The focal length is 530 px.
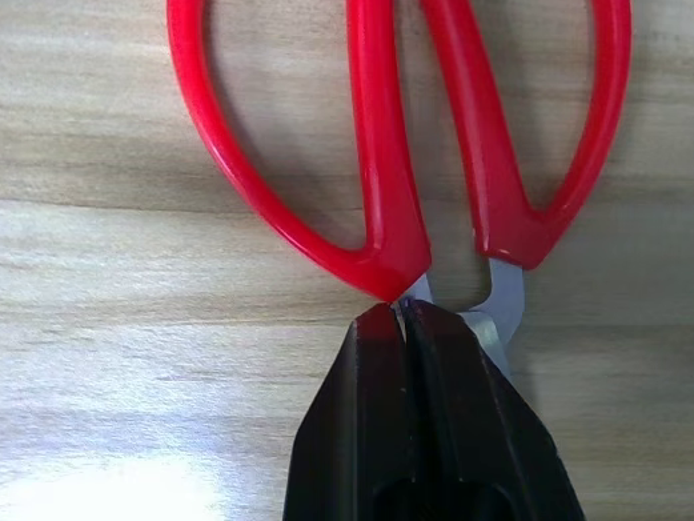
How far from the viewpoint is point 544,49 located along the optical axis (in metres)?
0.112

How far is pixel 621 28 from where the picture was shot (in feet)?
0.358

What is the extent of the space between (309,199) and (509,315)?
0.155ft

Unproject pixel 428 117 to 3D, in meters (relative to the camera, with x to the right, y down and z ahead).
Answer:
(0.017, -0.029, 0.108)

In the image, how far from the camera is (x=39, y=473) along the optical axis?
0.330 feet

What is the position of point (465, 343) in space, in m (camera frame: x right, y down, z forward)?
(0.018, 0.013, 0.079)

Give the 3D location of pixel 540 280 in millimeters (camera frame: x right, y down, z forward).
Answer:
(41, 4, 112)

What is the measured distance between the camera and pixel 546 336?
113mm

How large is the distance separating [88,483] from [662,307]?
128 millimetres

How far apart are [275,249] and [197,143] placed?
1.01 inches

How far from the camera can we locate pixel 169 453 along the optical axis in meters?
0.104

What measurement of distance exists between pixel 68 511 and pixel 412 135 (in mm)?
102

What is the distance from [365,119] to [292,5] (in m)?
0.028

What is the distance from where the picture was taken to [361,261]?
0.102 m

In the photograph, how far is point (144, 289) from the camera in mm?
102

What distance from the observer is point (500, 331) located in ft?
0.352

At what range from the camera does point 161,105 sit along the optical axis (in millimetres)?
102

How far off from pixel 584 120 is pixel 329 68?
57 millimetres
